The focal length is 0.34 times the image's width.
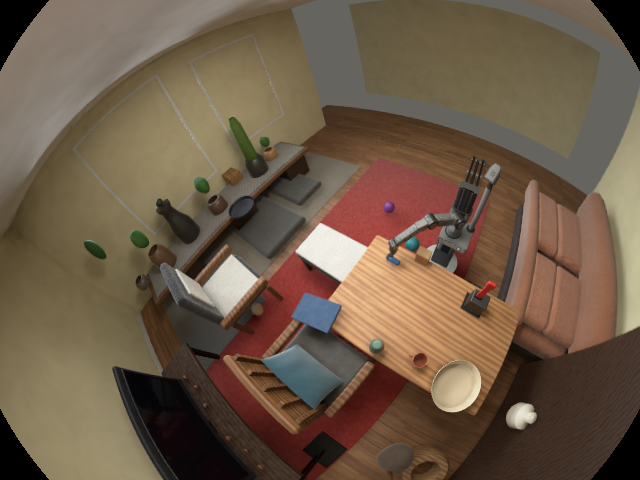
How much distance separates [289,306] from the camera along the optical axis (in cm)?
266.1

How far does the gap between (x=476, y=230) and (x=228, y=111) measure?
14.522 ft

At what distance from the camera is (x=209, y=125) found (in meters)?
3.011

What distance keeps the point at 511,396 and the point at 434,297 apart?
1670mm

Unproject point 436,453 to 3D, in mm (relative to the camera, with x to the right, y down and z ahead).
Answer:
(1113, 2039, 1138)

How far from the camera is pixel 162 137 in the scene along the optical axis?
248.6 centimetres

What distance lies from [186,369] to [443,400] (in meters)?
2.452

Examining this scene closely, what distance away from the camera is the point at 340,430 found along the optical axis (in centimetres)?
168.3

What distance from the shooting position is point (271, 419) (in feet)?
6.150

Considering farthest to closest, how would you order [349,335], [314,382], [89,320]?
[89,320] > [349,335] > [314,382]

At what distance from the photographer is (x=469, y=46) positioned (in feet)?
9.203

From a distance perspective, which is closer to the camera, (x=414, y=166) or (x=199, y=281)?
(x=199, y=281)

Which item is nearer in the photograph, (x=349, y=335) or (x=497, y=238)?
(x=349, y=335)

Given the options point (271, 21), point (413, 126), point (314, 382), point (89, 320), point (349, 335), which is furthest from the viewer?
point (413, 126)

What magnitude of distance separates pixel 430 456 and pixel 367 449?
0.677m

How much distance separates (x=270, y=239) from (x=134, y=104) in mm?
3009

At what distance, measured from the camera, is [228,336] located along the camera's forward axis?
2574 millimetres

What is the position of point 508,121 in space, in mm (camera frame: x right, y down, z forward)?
(4925, -3096, 3565)

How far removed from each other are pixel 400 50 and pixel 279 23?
3.448 m

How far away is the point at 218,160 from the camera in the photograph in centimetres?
347.6

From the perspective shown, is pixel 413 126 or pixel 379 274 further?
pixel 413 126

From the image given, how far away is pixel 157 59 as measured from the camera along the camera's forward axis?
1.731m

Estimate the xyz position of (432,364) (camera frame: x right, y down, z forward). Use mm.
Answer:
(840, 930, 1294)
